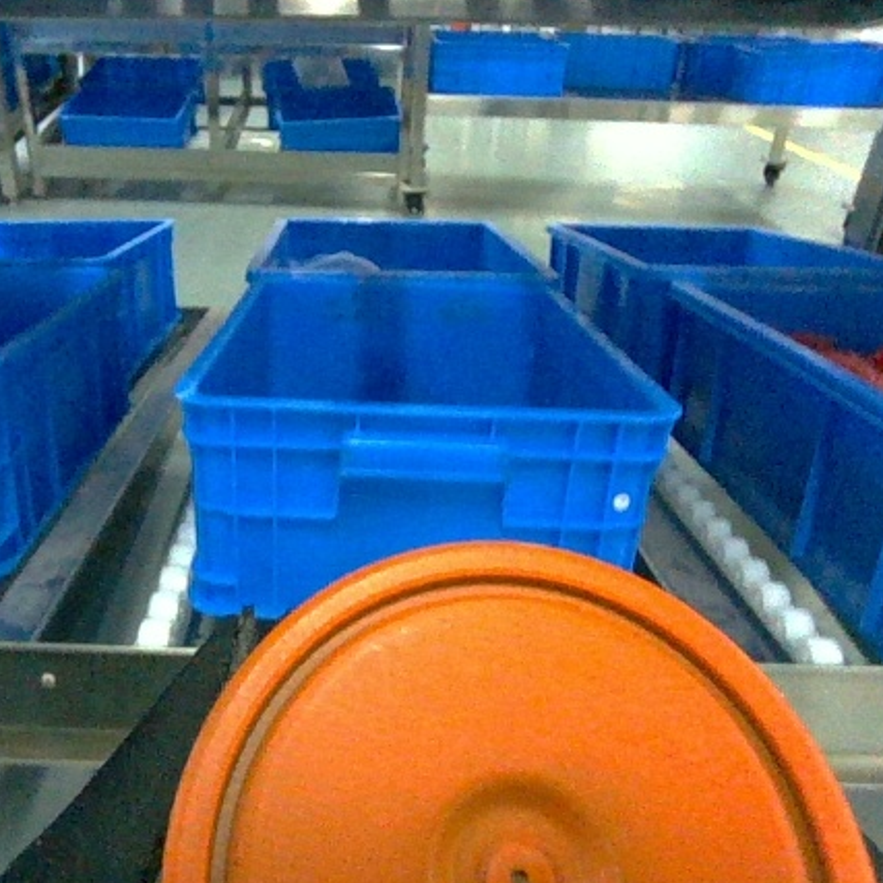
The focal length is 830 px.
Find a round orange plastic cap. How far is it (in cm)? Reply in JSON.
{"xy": [495, 733], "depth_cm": 6.7}
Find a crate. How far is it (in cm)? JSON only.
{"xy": [377, 443], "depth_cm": 50.9}
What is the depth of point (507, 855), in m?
0.066
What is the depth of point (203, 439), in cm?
52.7
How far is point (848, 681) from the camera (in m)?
0.533
